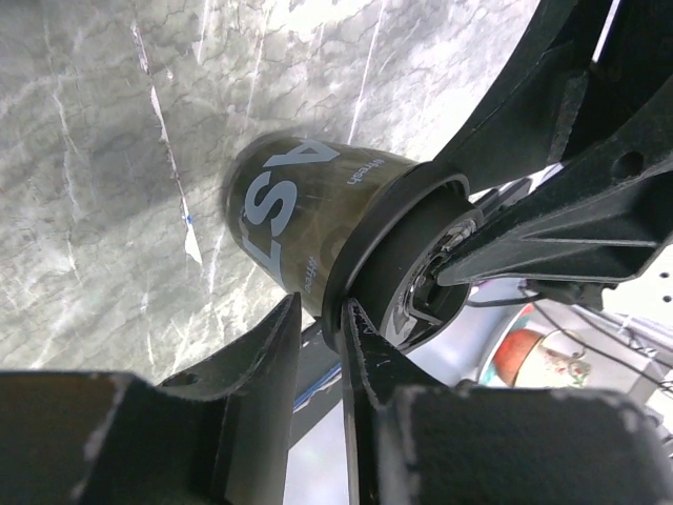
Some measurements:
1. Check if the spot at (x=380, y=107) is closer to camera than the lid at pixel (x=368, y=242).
Nope.
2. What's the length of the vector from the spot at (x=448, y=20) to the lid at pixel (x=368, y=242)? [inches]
8.5
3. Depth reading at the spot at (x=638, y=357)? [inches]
28.3
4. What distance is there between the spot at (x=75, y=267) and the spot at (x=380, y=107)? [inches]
7.6
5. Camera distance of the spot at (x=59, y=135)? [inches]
5.6
